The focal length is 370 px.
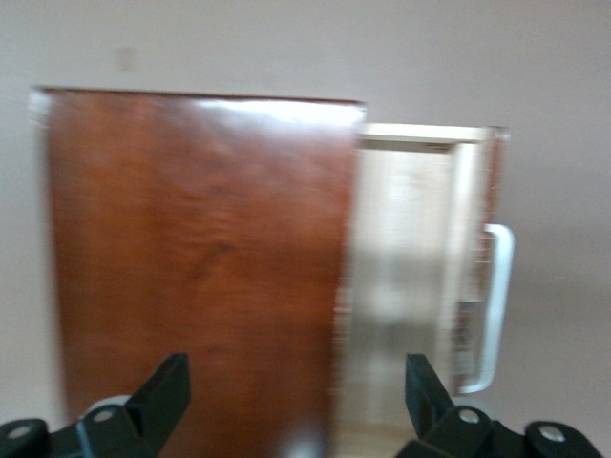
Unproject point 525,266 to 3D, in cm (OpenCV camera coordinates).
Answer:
(27.8, 4.3, 47.0)

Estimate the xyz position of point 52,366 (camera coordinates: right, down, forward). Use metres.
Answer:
(-0.409, 0.214, 0.587)

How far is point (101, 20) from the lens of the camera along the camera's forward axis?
48.0cm

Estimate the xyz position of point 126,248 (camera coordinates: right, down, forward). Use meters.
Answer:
(-0.151, 0.013, 0.305)

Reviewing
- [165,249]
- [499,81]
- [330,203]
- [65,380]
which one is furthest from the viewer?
[499,81]

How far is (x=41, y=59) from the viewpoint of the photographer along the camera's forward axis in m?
0.499

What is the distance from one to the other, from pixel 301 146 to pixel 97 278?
0.675ft

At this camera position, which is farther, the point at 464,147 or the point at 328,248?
the point at 464,147

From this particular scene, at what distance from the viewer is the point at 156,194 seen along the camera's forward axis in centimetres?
29.4

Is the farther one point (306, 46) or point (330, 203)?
point (306, 46)

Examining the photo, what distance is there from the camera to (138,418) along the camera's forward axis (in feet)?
0.379

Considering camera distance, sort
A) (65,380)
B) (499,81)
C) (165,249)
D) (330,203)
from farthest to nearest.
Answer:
(499,81) → (65,380) → (165,249) → (330,203)

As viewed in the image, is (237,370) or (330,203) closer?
(330,203)

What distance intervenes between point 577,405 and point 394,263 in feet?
1.166

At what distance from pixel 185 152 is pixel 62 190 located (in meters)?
0.113

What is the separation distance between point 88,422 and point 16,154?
58.2 cm

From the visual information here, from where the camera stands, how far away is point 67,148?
296 millimetres

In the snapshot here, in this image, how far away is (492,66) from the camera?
435 mm

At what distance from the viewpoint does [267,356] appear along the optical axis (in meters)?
0.310

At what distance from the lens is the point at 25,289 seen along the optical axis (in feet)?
1.864

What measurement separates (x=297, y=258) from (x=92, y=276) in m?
0.178

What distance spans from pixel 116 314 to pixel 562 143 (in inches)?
20.33

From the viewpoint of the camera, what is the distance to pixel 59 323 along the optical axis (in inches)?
12.85
